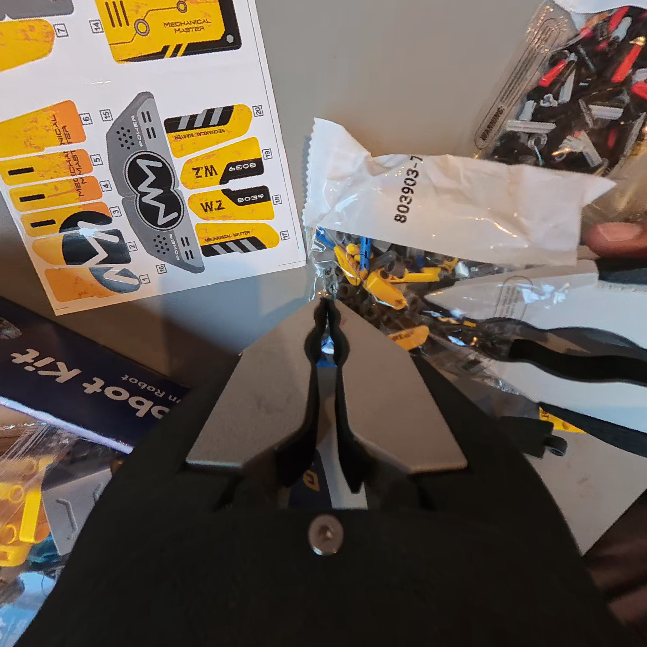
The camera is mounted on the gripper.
From the camera, how far is pixel 127,645? Use inches. Digits only.
1.5
Could you tell me how far apart pixel 423,441 and the grey table seen at 377,53 really are? Use inches. Digits only.
6.8
From where the camera stands, is the grey table seen at 377,53 or pixel 478,393 closer?
grey table seen at 377,53
Nearer to camera: pixel 378,486, or pixel 376,164?
pixel 378,486
What's the camera's distance to pixel 219,5? Use inches. Digits only.
5.2
Tell me whether pixel 635,44 is closer to the camera than pixel 423,441.
no
